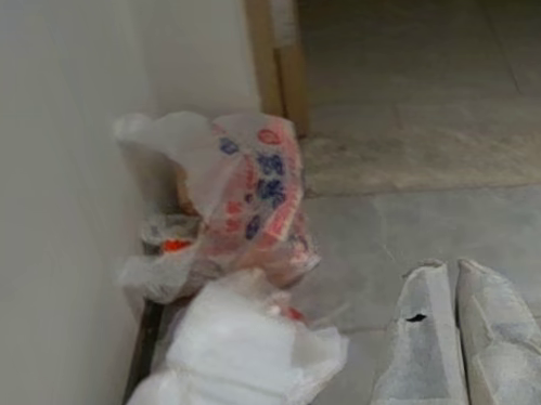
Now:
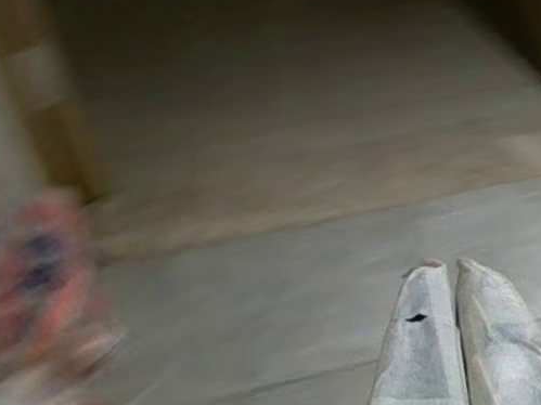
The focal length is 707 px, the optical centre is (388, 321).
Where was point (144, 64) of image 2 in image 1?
[345, 25]
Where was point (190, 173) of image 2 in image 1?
[384, 127]
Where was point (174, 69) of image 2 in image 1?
[372, 33]
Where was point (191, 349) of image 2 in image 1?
[380, 280]
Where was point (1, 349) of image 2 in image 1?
[226, 249]
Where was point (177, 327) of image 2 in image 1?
[368, 259]
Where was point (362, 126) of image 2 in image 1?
out of view
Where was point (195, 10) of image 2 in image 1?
out of view
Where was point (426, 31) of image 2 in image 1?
out of view
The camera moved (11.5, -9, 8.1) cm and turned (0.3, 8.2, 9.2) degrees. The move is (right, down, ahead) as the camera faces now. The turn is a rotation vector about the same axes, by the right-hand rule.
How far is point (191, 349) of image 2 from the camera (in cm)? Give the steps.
In image 1: (380, 280)
Lens distortion: small
Corrected for the turn = (380, 280) rotated by (-0.3, -8.2, -9.2) degrees = (272, 293)
Shift in x = 272 - 191 = 81 px
Pixels from centre = 272 - 388 = -116 px
Depth = (focal length * move right - pixels from centre * move ahead) / shift = (707 * 11.5 - (-116) * 8.1) / 81 = (8130.5 - (-939.6)) / 81 = 9070.1 / 81 = 112.0 cm
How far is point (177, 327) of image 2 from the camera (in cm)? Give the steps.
In image 1: (368, 259)
Lens distortion: small
Corrected for the turn = (368, 259) rotated by (-0.3, -8.2, -9.2) degrees = (257, 274)
Shift in x = 257 - 177 = 80 px
Pixels from centre = 257 - 388 = -131 px
Depth = (focal length * move right - pixels from centre * move ahead) / shift = (707 * 11.5 - (-131) * 8.1) / 80 = (8130.5 - (-1061.1)) / 80 = 9191.6 / 80 = 114.9 cm
